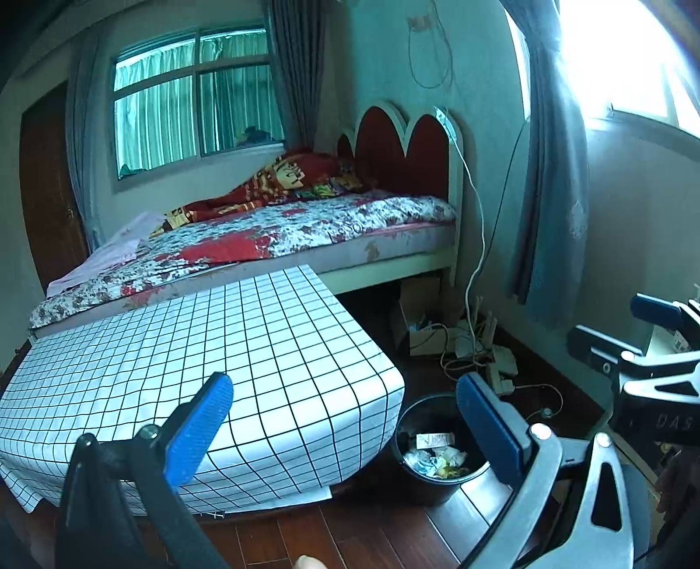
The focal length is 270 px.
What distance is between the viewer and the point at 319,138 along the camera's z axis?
6.542 feet

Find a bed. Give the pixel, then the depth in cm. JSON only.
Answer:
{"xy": [306, 237], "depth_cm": 87.0}

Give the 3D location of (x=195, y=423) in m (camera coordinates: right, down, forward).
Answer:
(-0.055, 0.047, 0.081)

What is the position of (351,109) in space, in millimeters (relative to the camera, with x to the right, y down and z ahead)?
(68, -1476, 1727)

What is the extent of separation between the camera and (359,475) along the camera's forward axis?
592 millimetres

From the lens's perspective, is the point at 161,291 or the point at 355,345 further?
the point at 161,291

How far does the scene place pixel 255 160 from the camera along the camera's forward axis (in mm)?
1939

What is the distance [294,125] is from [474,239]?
1.706m

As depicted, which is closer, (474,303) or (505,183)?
(505,183)

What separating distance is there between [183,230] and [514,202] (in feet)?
5.017

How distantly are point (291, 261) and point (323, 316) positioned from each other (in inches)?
14.63

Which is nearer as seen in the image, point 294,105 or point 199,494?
point 199,494

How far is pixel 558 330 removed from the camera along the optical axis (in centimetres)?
58.9

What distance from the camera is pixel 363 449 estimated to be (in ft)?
1.418

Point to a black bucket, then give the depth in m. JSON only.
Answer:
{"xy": [420, 477], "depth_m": 0.402}

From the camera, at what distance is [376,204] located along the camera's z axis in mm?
1003

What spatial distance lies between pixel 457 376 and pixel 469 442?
1.285 ft

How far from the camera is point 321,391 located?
1.213 feet

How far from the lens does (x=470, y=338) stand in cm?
101.8

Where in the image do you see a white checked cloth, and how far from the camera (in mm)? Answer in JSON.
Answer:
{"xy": [197, 363], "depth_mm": 442}
